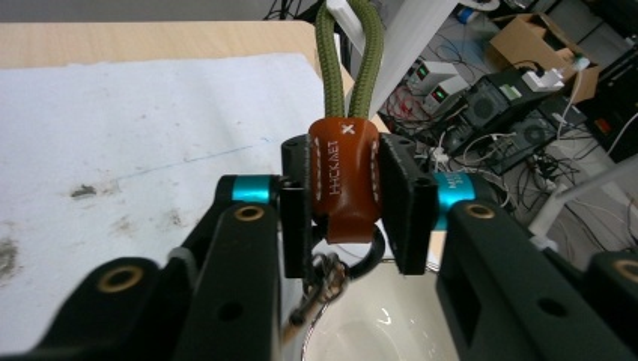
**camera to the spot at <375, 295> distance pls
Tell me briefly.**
Roughly 279 millimeters from the viewpoint.

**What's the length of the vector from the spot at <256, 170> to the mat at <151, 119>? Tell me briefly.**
That's roughly 113 millimeters.

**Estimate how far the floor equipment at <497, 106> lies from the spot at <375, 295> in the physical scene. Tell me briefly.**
1266 millimeters

